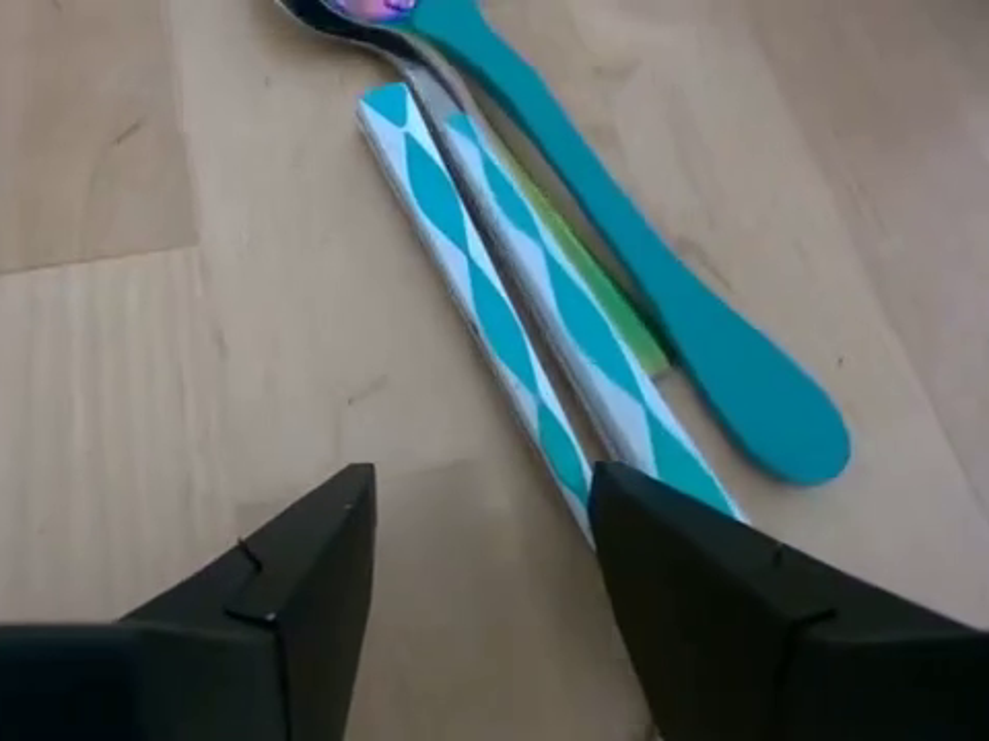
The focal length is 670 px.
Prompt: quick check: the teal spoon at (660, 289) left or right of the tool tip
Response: Right.

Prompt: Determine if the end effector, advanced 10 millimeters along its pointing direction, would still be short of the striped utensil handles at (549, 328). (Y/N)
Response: Y.

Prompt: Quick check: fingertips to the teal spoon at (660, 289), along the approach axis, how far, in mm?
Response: Approximately 30 millimeters.

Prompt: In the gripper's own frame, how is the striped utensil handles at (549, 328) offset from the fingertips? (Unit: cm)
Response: Right 1.3 centimeters, then up 2.1 centimeters, then forward 2.0 centimeters.

